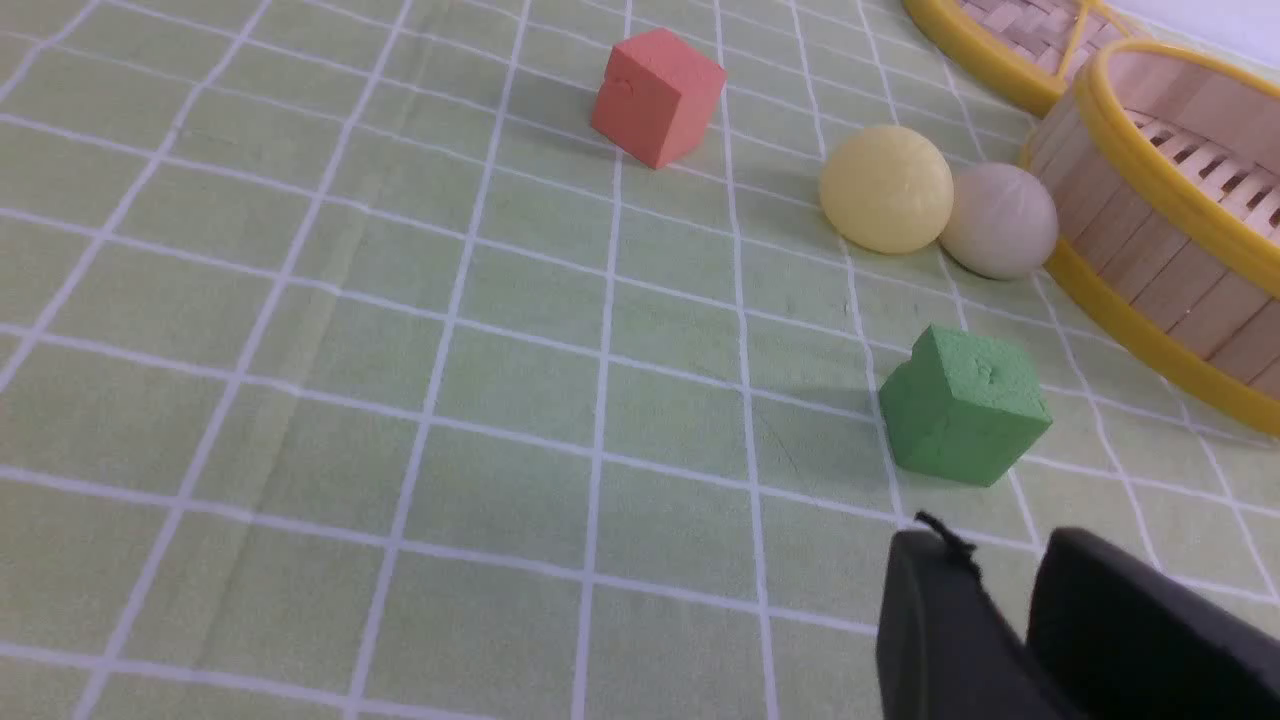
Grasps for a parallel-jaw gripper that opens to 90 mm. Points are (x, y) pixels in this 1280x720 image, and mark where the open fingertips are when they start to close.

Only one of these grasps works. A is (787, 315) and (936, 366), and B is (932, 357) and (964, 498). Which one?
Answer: B

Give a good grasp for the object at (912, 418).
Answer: [[843, 409], [1053, 463]]

